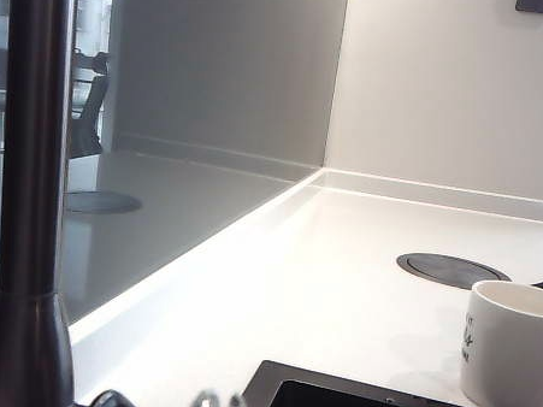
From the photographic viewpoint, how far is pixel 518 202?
1286 millimetres

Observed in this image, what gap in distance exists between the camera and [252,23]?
0.728 meters

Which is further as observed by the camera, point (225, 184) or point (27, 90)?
point (225, 184)

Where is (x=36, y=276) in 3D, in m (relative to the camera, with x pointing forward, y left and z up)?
(0.225, 0.096, -0.030)

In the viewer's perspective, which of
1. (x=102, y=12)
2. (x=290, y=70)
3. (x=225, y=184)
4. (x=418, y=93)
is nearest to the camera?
(x=102, y=12)

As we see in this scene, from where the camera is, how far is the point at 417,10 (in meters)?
1.259

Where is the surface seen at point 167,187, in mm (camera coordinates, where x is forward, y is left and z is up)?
(564, 107, 17)

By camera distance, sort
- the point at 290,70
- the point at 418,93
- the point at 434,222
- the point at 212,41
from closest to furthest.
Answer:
the point at 212,41 < the point at 290,70 < the point at 434,222 < the point at 418,93

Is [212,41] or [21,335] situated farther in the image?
[212,41]

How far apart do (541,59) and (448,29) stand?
21.4cm

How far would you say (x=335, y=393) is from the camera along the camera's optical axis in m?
0.451

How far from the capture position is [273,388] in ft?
1.465

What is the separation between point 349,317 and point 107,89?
35.9 cm

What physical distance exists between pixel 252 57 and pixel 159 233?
310 mm

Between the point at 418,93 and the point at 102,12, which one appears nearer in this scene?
the point at 102,12

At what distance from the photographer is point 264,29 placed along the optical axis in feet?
2.562

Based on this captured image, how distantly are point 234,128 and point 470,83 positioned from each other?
763mm

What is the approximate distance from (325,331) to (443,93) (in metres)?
0.882

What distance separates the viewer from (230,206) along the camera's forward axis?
0.766 meters

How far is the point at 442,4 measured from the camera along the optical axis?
1244mm

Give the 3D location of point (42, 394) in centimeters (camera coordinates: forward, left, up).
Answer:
(22.9, 9.5, -7.9)

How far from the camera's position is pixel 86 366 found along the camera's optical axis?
0.416m

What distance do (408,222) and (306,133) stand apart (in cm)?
28.3
